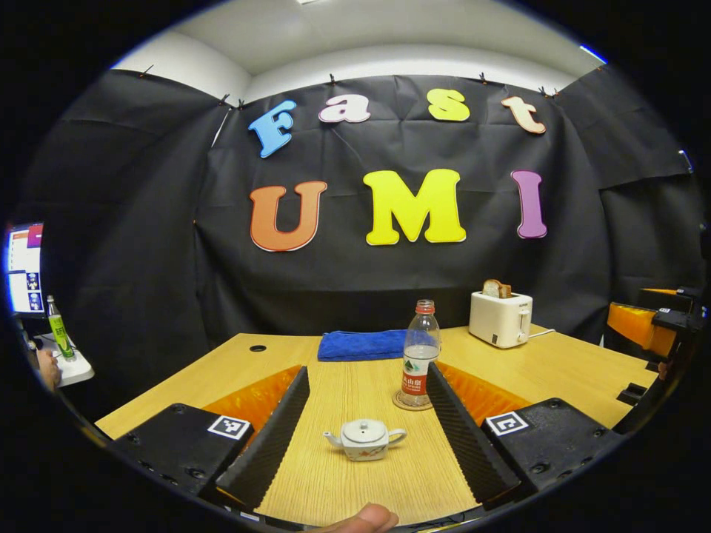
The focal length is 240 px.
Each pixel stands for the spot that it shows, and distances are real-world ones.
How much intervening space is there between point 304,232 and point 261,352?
1.537 ft

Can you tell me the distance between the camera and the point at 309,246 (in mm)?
798

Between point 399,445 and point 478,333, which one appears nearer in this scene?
point 399,445

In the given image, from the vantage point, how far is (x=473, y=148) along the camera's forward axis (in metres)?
0.754

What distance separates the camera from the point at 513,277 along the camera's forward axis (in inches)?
27.90

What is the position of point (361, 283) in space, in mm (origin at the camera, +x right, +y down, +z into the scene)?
(18, 64, 764)

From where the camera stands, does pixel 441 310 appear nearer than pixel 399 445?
No

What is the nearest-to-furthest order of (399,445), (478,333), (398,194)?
(399,445) < (478,333) < (398,194)

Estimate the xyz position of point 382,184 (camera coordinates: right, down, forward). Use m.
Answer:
(0.092, -0.327, 0.783)

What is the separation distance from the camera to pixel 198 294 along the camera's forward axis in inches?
31.07

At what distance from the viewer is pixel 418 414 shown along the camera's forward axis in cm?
31.8

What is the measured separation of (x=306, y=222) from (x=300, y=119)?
1.935 ft

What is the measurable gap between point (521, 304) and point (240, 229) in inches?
38.22

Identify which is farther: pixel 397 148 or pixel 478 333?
pixel 397 148

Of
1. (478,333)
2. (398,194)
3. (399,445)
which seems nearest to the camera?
(399,445)

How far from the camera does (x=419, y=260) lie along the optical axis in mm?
753

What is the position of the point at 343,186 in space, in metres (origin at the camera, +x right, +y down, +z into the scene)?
(-0.047, -0.327, 0.813)

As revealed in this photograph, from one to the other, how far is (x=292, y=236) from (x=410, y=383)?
2.150ft

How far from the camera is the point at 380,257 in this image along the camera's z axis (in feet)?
2.521

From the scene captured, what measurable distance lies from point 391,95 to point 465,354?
1188mm

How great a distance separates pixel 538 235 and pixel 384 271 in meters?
0.598

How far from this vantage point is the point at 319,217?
2.659 ft

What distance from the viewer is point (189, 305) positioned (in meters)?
0.745
